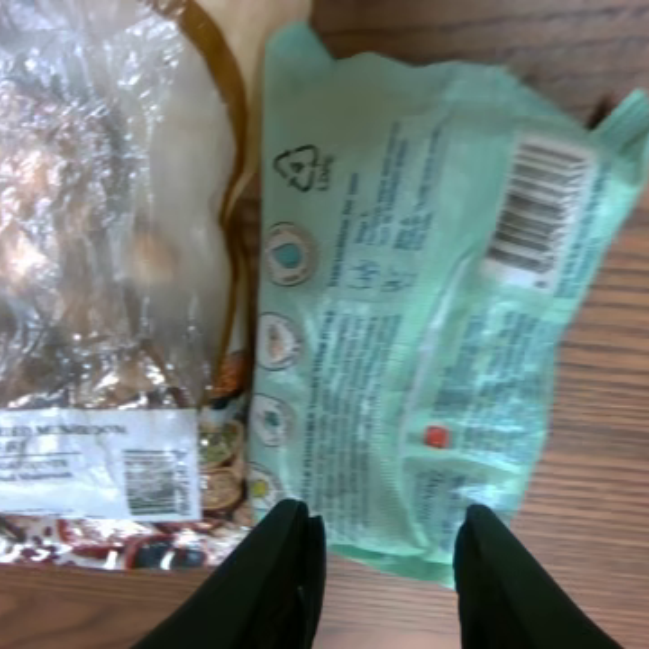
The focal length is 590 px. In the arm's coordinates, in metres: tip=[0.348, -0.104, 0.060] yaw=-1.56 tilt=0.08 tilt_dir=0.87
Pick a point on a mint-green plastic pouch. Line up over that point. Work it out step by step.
Mint-green plastic pouch: pixel (417, 307)
Spot straight below the gripper: (387, 422)
Error right in the image ≈ 0.005 m
Error up in the image ≈ 0.026 m
Image right, in the arm's axes = (cos(yaw), sin(yaw)) = (cos(-1.56), sin(-1.56)) = (0.011, -1.000)
Image up, in the arm's axes = (-sin(yaw), cos(yaw)) = (1.000, 0.011)
Move = error right * image right + error up * image up = 0.005 * (0.011, -1.000) + 0.026 * (1.000, 0.011) = (0.026, -0.005) m
Goal = tip + move = (0.348, -0.104) + (0.026, -0.005) = (0.374, -0.109) m
Length of the move = sqrt(0.026^2 + (-0.005)^2) = 0.026 m
Lined up already (within 0.02 m)? 0.026 >= 0.02, so no
